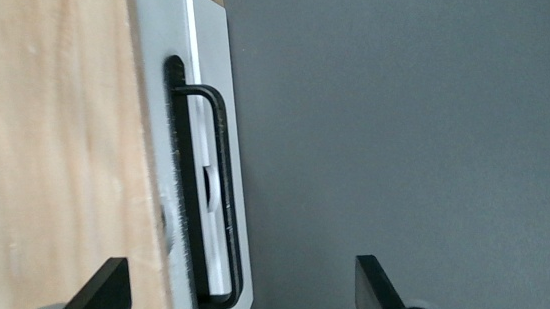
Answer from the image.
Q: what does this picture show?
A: a close view of a black handle on a white and light grey frame, with pale wood on one side, a plain grey surface on the other, and dark gripper fingers at the bottom edge.
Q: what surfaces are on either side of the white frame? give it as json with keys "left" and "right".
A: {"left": "pale wood with visible grain", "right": "plain grey surface"}
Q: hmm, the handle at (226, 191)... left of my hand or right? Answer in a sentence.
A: Compared with the jaws, the handle at (226, 191) is off to the left.
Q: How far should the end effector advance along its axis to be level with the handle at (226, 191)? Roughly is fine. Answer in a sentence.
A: The gripper's remaining advance to be level with the handle at (226, 191) is 5 inches.
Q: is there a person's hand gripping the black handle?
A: no, nobody's hand is on the handle.
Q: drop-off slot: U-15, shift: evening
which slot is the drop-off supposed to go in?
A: it should go in slot U-15.
